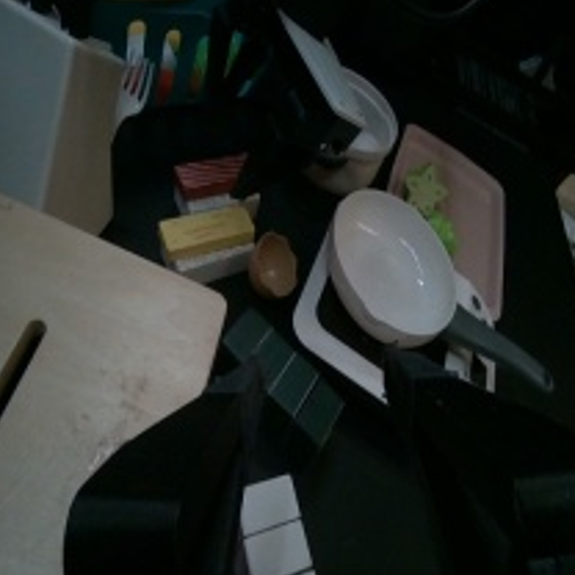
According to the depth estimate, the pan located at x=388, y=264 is 38.0 cm from the camera.
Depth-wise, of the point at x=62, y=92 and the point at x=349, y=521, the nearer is the point at x=62, y=92.
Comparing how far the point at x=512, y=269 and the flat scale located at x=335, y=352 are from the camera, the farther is the point at x=512, y=269.
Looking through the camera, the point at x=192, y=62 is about 43.0 cm away.
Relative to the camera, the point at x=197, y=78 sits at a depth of 44.7 cm.
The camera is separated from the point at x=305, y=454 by 29.7 cm.
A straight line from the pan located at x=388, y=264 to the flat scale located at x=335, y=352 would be 8.8 cm long.
